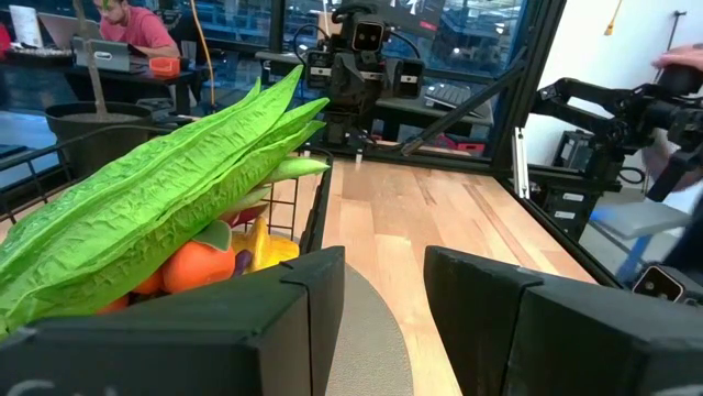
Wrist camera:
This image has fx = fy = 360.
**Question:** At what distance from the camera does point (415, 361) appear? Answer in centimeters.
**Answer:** 33 centimetres

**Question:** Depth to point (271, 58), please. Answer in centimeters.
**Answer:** 121 centimetres

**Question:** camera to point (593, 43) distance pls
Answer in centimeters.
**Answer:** 327 centimetres

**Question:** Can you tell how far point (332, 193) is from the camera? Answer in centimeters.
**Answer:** 64 centimetres

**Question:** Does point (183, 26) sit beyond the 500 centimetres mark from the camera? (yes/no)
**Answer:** No

